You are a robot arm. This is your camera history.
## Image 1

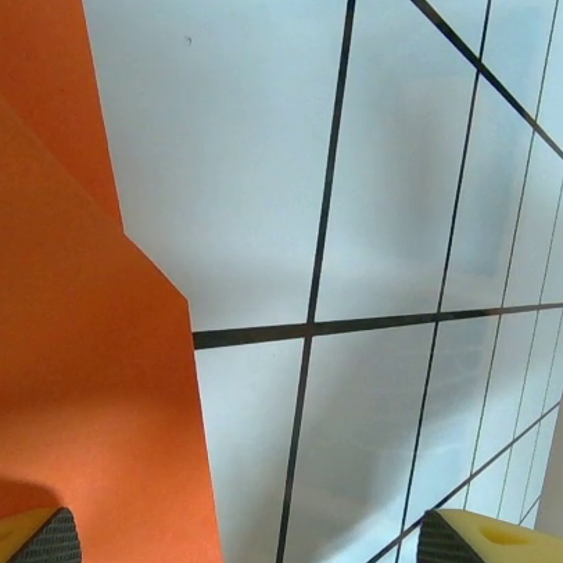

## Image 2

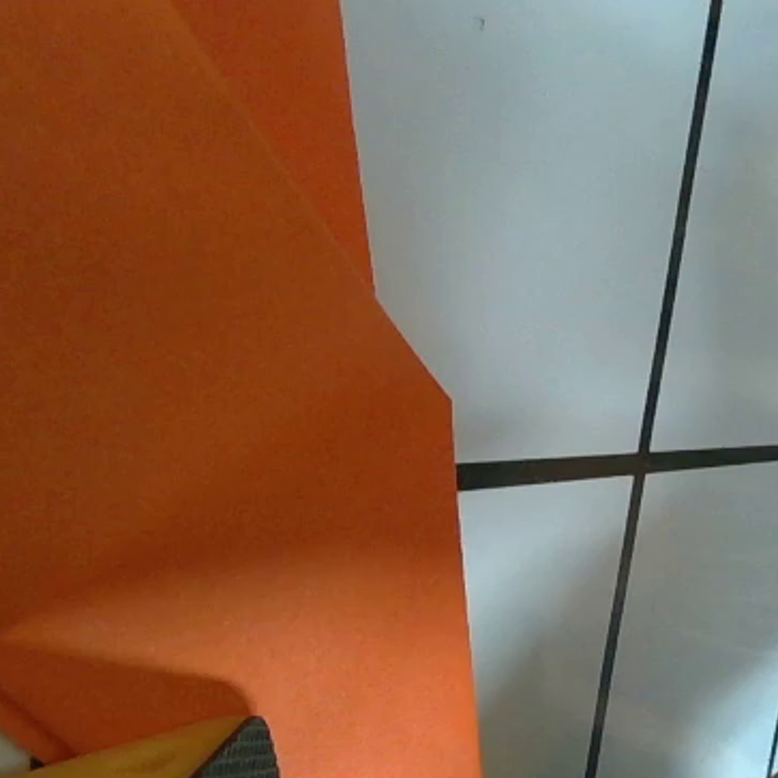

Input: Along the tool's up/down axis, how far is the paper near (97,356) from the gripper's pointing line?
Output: 4.6 cm up
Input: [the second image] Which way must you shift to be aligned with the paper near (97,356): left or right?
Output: Left
